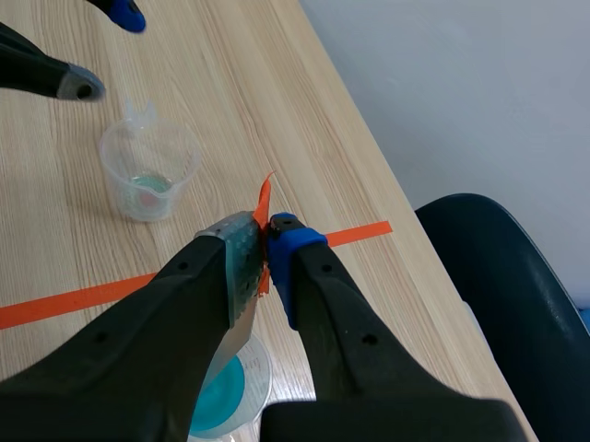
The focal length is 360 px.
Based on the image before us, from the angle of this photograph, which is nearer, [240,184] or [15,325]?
[15,325]

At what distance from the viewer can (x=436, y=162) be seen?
3.730 feet

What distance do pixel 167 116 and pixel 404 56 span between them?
65.3 cm

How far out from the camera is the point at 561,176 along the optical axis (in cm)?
106.7

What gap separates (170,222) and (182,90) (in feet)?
0.707

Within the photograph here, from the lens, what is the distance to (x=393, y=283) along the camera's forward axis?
1.663ft

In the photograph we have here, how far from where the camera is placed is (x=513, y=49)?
2.676 ft

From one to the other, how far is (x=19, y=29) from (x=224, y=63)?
27.0cm

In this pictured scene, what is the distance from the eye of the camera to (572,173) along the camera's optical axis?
1050 mm

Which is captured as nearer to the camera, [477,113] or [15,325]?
[15,325]

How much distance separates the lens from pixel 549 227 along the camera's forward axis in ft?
4.119

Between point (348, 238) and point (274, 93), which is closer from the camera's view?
point (348, 238)

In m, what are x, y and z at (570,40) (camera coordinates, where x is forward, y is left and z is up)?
(0.773, -0.586, 0.389)

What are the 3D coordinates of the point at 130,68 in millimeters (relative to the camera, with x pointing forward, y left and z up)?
(504, 240, 213)

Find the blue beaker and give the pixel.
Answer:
[223, 397]

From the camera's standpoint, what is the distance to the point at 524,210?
1217mm

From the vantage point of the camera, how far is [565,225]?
1225 millimetres

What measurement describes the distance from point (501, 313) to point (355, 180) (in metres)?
0.301
